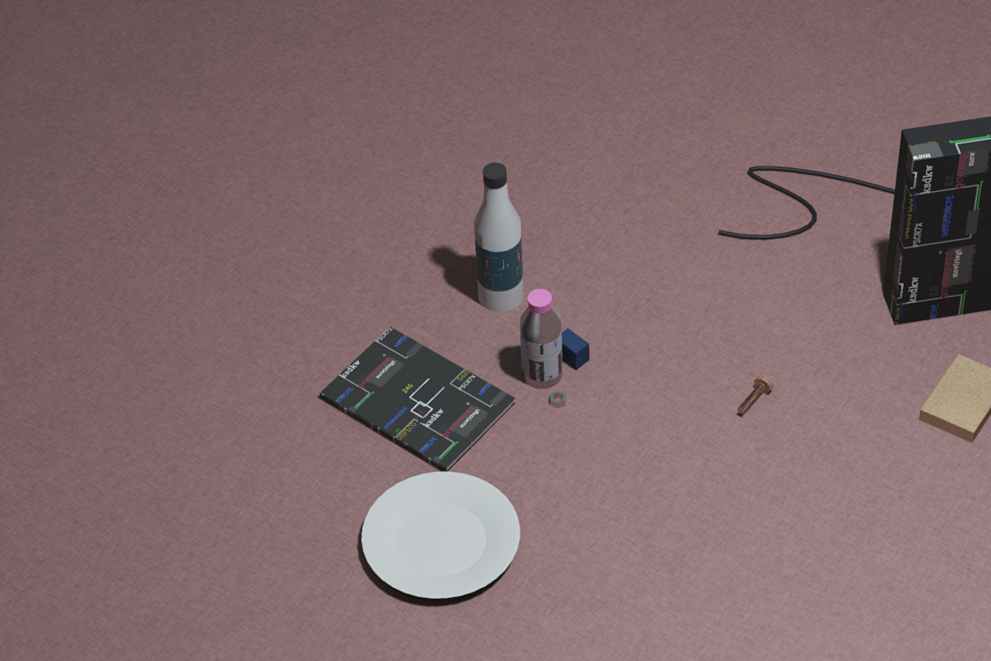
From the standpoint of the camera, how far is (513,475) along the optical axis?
316.5 cm

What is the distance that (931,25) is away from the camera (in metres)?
3.691

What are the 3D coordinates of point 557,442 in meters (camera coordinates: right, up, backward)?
(0.078, -0.140, -3.198)

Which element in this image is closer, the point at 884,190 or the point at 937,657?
the point at 937,657

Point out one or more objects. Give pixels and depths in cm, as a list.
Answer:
- box [960, 399]: 319.4 cm
- plate [440, 535]: 310.2 cm

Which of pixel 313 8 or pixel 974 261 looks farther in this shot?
pixel 313 8

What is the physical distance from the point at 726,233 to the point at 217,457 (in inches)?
29.67

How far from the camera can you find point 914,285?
10.686 ft

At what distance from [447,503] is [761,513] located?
0.384 m

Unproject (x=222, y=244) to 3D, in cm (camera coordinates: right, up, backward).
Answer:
(-36.9, 11.7, -345.0)

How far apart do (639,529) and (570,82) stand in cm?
80.6

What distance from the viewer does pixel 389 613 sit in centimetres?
303.3

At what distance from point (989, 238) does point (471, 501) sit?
0.735m

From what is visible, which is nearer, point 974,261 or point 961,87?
point 974,261

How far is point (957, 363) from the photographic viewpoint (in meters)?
3.234

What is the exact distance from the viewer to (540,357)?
321.1 cm

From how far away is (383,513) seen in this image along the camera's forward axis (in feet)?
10.225

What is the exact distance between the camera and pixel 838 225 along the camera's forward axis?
3.431 m
